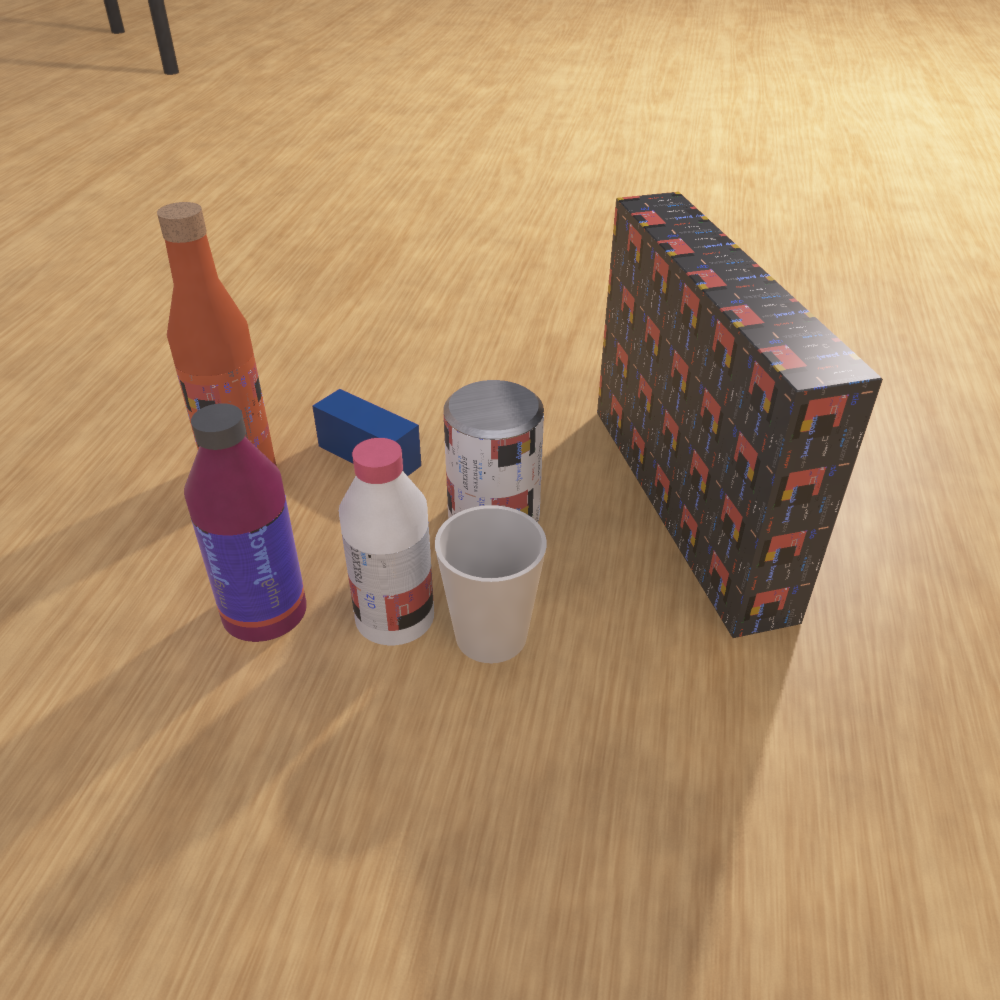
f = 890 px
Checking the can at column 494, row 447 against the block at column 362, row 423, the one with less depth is the can.
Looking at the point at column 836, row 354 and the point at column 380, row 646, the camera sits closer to the point at column 836, row 354.
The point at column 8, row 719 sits 56.8 cm from the camera.
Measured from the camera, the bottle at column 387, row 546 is 55.6 cm away.
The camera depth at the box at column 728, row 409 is 57.1 cm.
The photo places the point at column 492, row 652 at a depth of 59.5 cm.
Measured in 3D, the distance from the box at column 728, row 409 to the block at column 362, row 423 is 31.4 cm.
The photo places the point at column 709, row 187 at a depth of 126.4 cm.
